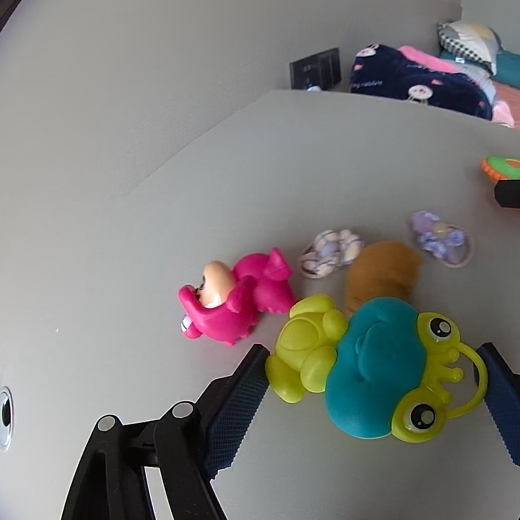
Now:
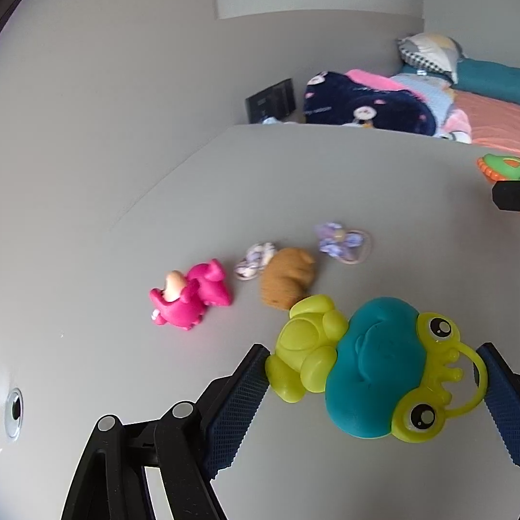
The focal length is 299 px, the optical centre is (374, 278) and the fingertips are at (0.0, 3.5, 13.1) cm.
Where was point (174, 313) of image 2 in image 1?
[213, 323]
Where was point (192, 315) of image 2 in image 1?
[240, 325]
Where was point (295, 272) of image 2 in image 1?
[398, 275]
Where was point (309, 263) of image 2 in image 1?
[414, 264]
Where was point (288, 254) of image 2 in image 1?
[388, 251]
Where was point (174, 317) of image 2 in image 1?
[213, 329]
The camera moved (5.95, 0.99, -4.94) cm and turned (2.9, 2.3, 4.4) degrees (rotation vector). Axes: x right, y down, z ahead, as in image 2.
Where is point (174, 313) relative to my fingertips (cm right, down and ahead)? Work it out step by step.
Same point in image 1: (213, 323)
Lens distortion: significant, but it mostly cancels in the depth
With the camera's turn undone = (213, 323) rotated by (-2.9, -2.3, -4.4) degrees = (200, 353)
Disparity in y = 353 − 313 = 40 px
Pixels from centre = 353 − 278 = 75 px
Depth = (focal length × move down − pixels from centre × move ahead) ÷ disparity = (299 × 0.99 − 75 × (-4.94)) ÷ 40 = (296.01 − (-370.5)) ÷ 40 = 666.51 ÷ 40 = 16.7 cm
Right of the camera ≈ -13.5 cm
Down from the camera ≈ 2.4 cm
From the fingertips = (right, down, depth) − fingertips = (-13.5, 2.4, 16.7) − (0.0, 3.5, 13.1) = (-13.5, -1.1, 3.6) cm
Between the fingers? no
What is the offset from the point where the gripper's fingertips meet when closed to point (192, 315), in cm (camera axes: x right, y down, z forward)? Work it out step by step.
Same point in image 1: (240, 325)
Lens distortion: significant, but it mostly cancels in the depth
With the camera's turn undone = (240, 325) rotated by (-2.9, -2.3, -4.4) degrees = (229, 353)
Disparity in y = 353 − 315 = 38 px
Pixels from centre = 353 − 278 = 75 px
Depth = (focal length × move down − pixels from centre × move ahead) ÷ disparity = (299 × 0.99 − 75 × (-4.94)) ÷ 38 = (296.01 − (-370.5)) ÷ 38 = 666.51 ÷ 38 = 17.5 cm
Right of the camera ≈ -12.4 cm
Down from the camera ≈ 2.5 cm
From the fingertips = (right, down, depth) − fingertips = (-12.4, 2.5, 17.5) − (0.0, 3.5, 13.1) = (-12.4, -1.0, 4.4) cm
Between the fingers? no
